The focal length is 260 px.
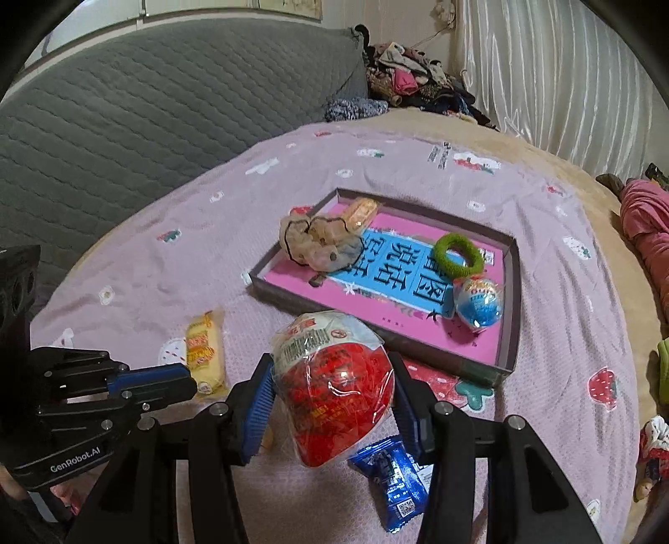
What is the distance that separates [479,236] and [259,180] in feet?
1.464

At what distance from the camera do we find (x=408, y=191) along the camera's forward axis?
42.9 cm

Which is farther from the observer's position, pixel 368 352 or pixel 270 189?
pixel 270 189

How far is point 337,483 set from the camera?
15.8 cm

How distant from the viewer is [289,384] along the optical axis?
0.093 meters

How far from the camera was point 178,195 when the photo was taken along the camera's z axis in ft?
1.586

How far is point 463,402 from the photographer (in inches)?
7.86

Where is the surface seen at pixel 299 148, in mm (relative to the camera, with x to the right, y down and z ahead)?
(-91, -395, 622)

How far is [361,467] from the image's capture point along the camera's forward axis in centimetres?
16.0

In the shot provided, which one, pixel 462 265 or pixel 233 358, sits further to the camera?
pixel 462 265

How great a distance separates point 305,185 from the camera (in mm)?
474

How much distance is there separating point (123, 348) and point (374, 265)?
34.4 cm

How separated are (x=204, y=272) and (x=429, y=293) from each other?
0.298 m

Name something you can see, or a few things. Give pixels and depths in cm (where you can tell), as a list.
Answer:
- red-and-white wrapped egg (332, 386): 8.8 cm
- pink bedspread (543, 234): 34.2 cm
- crumpled beige scrunchie (319, 247): 30.1 cm
- blue wrapped egg (479, 305): 21.7 cm
- shallow tray (512, 293): 26.3 cm
- green hair ring (458, 255)

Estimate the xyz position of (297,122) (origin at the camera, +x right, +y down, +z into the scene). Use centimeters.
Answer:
(-14.7, -70.8, 89.6)

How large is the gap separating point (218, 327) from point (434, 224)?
33.2 cm

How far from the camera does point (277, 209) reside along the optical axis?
1.402ft

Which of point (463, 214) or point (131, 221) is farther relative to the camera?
point (131, 221)
